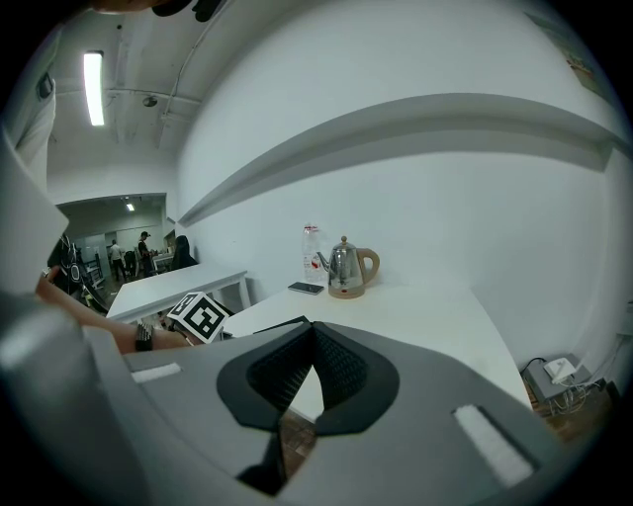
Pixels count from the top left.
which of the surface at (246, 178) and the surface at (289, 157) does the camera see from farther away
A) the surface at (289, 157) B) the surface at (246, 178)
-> B)
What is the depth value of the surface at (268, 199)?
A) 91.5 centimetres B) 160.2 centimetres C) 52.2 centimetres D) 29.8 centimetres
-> A)
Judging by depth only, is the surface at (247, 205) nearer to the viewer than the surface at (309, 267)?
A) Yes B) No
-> B)
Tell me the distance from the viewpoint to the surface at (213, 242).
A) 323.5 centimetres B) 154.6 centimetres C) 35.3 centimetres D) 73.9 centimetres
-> B)
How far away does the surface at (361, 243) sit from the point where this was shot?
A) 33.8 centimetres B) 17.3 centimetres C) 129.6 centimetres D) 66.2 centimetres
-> D)
